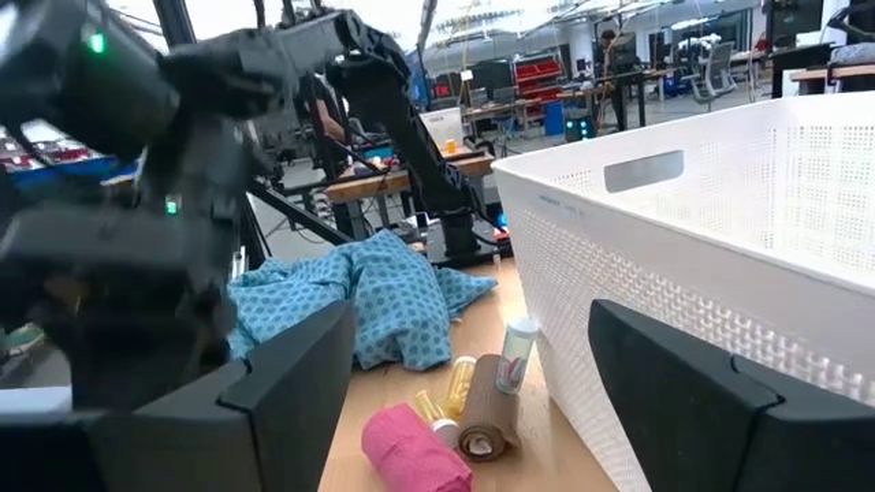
The gripper should back off from the tan roll; which way should it move sideways?
Answer: left
Which sideways direction, as seen in the image, moves the gripper away from the small white vial?
Answer: left
